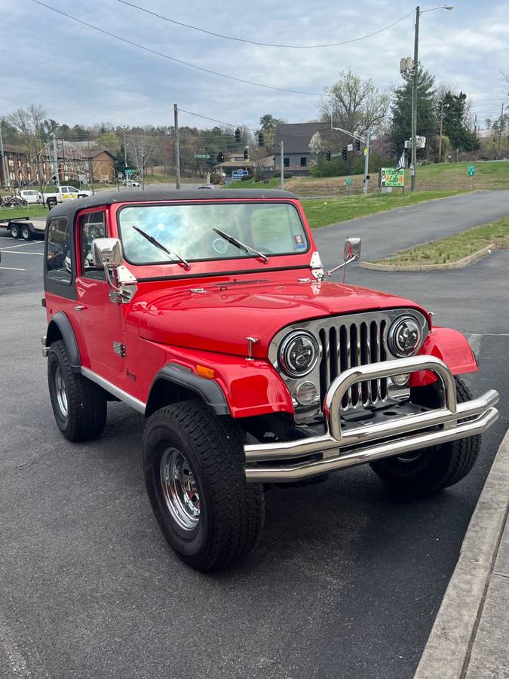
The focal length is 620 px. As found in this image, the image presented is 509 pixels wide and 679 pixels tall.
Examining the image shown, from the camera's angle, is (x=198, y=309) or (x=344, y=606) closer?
(x=344, y=606)

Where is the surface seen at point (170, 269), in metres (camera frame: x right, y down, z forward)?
(-0.58, -0.48, 4.30)

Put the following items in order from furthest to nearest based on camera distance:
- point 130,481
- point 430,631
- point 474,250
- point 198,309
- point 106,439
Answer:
point 474,250, point 106,439, point 130,481, point 198,309, point 430,631

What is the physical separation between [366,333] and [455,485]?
1595 millimetres

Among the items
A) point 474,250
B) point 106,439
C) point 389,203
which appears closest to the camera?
point 106,439

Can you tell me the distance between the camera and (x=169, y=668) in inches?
104

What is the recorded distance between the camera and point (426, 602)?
3.02 meters

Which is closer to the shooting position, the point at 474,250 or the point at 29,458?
the point at 29,458

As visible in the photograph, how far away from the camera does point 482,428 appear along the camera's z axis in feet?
11.1

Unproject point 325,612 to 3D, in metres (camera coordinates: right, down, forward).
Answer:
(0.34, 1.30, 2.97)

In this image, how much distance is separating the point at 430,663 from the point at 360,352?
4.92 feet

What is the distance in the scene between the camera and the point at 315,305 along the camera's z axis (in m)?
3.31

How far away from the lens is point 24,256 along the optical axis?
77.6 feet

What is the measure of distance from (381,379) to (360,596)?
1143mm

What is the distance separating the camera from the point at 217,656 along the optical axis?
2.70m

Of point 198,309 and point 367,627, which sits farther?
point 198,309

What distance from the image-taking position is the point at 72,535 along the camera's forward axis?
3793 mm

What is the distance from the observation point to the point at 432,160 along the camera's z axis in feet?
254

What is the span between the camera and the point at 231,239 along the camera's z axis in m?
4.57

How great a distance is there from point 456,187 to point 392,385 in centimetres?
4969

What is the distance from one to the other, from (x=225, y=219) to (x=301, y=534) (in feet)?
7.52

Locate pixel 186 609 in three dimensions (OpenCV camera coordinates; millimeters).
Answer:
(-332, 1318, 3039)

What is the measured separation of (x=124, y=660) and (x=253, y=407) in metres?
1.23
